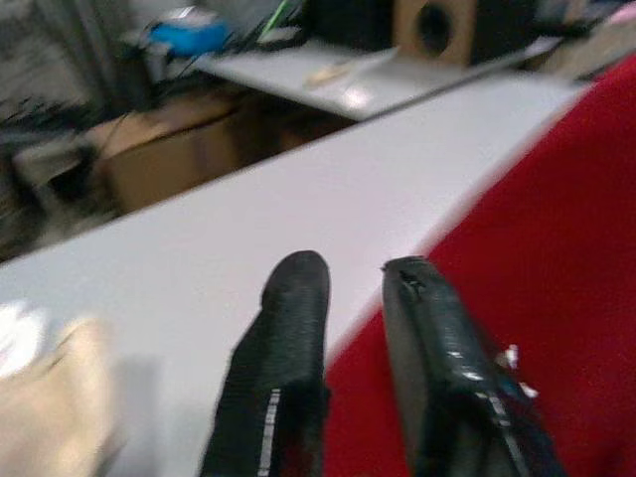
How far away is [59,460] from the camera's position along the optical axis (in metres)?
0.240

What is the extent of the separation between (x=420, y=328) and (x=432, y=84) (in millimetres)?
887

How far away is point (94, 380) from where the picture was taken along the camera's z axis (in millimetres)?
274

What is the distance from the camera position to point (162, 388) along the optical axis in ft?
1.051

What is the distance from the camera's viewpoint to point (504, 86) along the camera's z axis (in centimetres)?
82.1

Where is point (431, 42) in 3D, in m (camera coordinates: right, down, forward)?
(0.260, -0.469, 0.950)

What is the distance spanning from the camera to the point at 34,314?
39.3 cm

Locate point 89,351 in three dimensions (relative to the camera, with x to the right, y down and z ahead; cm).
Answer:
(-16.7, 8.0, 28.7)

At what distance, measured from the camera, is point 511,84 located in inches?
32.41

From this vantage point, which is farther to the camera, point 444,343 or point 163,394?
point 163,394

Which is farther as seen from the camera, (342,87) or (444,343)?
(342,87)

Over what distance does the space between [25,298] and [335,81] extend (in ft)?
2.432

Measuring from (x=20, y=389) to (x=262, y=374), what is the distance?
12.79 inches

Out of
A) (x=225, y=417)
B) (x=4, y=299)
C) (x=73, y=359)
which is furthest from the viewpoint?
(x=4, y=299)

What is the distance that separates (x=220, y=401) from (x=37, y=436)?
10.63 inches

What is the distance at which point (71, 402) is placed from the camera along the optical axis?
270 millimetres

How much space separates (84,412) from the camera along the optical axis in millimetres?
262

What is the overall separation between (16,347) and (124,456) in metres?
0.148

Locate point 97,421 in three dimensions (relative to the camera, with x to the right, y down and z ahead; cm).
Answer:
(-14.4, 11.7, 25.6)

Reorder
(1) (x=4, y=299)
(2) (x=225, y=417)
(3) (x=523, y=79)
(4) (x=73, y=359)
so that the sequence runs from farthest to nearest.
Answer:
1. (3) (x=523, y=79)
2. (1) (x=4, y=299)
3. (4) (x=73, y=359)
4. (2) (x=225, y=417)

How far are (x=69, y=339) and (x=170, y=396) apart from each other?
0.086 meters

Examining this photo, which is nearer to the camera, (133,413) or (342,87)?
(133,413)

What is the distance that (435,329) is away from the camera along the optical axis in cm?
6.6
